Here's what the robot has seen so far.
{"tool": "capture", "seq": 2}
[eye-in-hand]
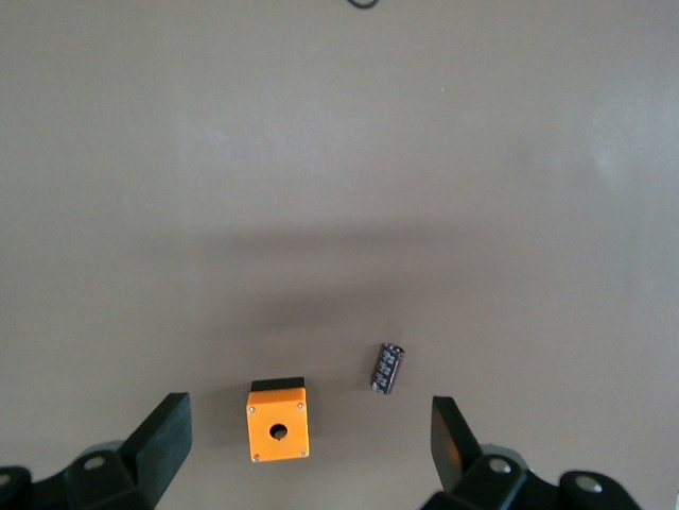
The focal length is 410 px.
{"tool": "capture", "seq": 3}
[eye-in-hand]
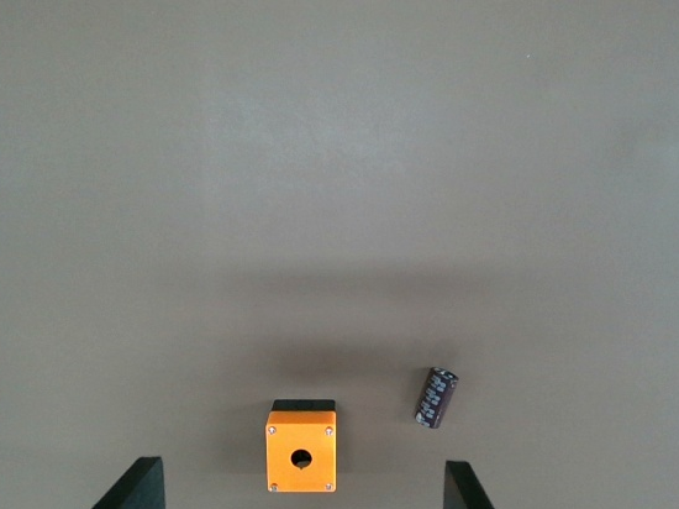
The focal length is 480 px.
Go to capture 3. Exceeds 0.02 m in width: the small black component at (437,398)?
Yes
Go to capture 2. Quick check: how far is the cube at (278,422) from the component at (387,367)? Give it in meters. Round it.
Roughly 0.16 m
